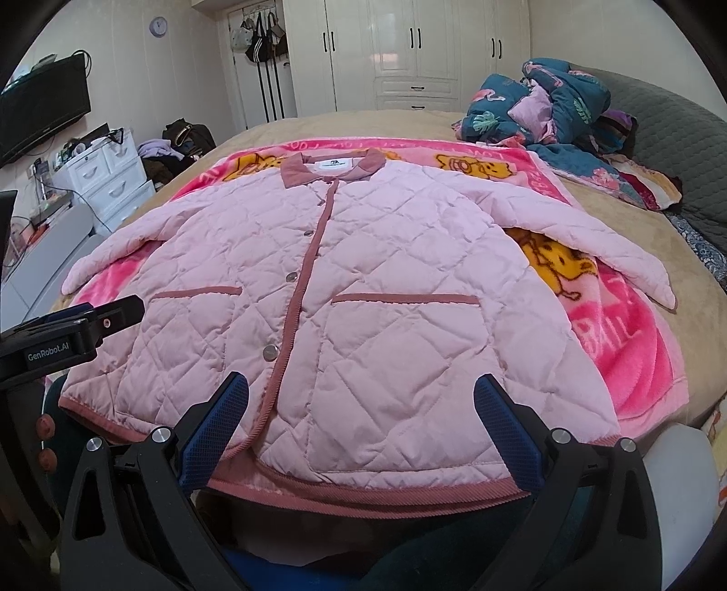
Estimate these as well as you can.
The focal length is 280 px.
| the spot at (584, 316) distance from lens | 0.244 meters |
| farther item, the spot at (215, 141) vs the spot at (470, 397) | the spot at (215, 141) |
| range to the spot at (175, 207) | 0.497 meters |
